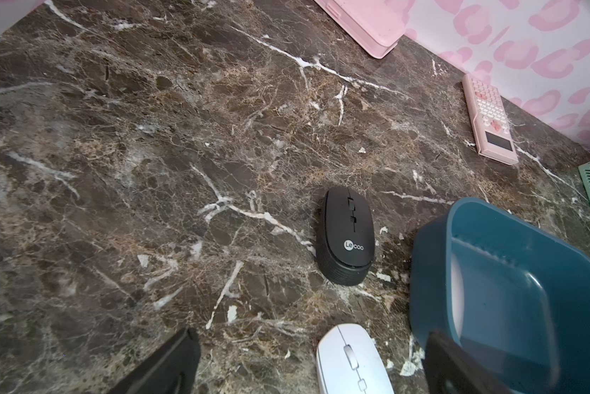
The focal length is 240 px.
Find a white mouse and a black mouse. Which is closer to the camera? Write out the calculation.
White mouse: pixel (356, 389), depth ≈ 18.6 cm
Black mouse: pixel (344, 247), depth ≈ 22.2 cm
Comparison: 18.6 < 22.2
Closer to the camera: white mouse
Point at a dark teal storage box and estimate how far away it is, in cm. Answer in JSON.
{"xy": [542, 332], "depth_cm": 30.3}
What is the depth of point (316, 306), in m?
0.225
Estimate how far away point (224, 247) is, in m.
0.216
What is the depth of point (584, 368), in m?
0.270
